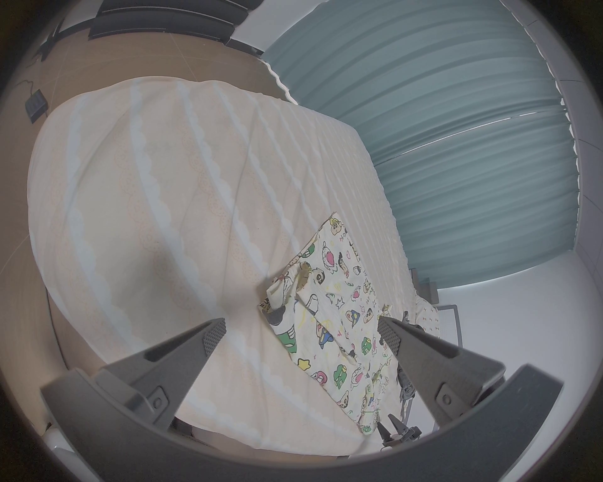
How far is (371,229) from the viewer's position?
606mm

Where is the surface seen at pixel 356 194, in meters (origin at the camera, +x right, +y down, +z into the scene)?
(0.205, -0.170, 0.569)

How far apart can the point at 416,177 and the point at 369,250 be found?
1.18 meters

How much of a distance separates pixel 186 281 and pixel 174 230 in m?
0.05

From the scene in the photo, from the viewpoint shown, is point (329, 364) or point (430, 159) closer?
point (329, 364)

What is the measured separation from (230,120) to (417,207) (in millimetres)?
1637

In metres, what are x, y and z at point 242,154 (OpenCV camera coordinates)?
(-0.085, -0.127, 0.214)

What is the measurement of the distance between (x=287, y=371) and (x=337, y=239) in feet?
0.90

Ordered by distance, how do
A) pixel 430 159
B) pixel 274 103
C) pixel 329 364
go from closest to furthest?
1. pixel 329 364
2. pixel 274 103
3. pixel 430 159

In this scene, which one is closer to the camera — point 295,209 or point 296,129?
point 295,209

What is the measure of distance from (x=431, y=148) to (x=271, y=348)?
1.65 metres

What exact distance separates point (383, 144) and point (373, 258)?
119.0cm

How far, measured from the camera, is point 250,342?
15.7 centimetres

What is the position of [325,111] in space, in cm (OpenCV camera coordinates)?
(23.0, -121.0, 126.1)

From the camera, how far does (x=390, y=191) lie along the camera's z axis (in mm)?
1365

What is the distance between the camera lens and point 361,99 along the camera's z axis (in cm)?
106.9

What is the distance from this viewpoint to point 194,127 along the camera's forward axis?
16.0cm

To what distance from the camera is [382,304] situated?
0.53 m

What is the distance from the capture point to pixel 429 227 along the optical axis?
1342 mm

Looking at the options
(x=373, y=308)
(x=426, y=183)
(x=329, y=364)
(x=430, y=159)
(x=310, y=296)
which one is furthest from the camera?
(x=426, y=183)

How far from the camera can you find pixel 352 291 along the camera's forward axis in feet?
1.16

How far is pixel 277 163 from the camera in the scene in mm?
272

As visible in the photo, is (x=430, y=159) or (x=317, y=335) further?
(x=430, y=159)
